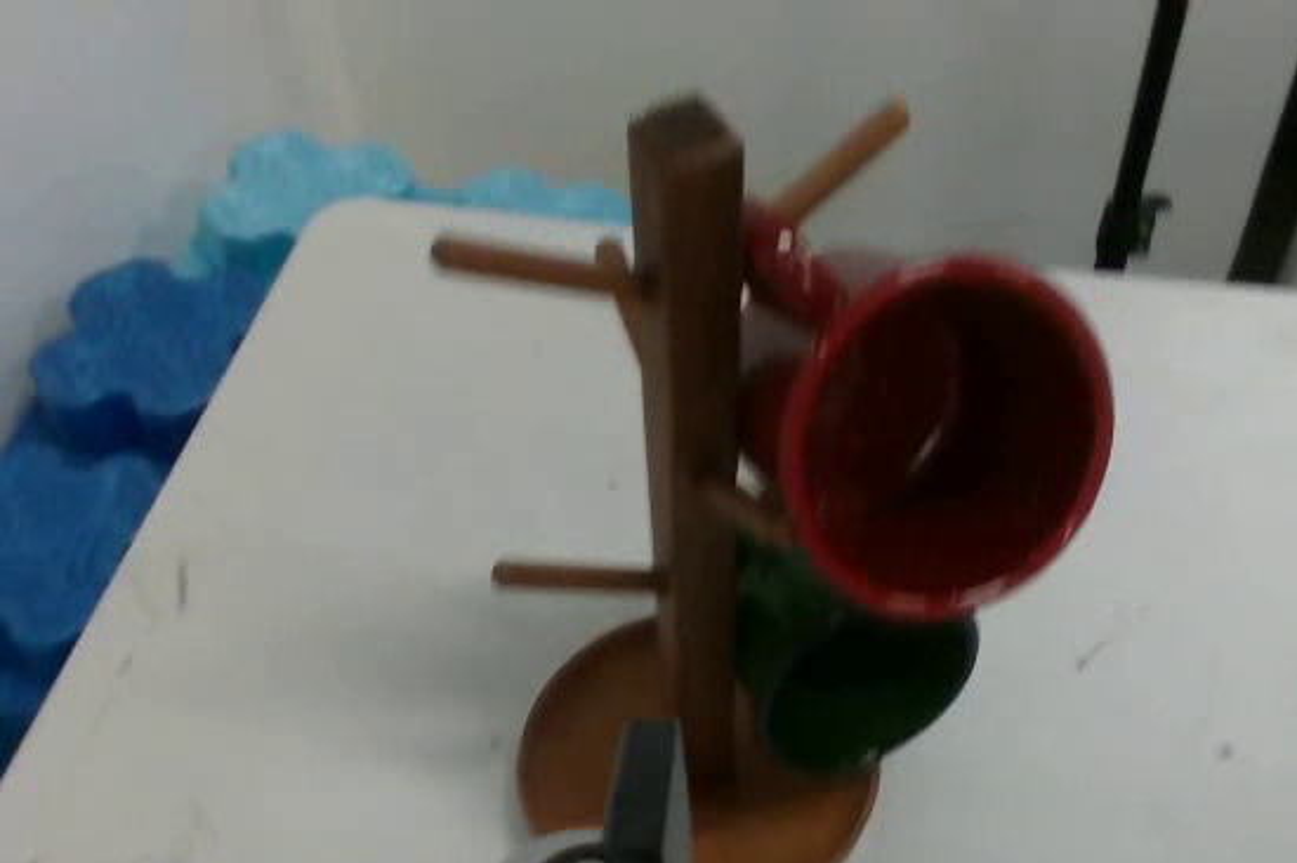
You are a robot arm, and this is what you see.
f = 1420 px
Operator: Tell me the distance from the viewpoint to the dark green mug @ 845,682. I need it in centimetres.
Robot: 55.3
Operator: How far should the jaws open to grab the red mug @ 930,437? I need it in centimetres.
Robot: 10.5
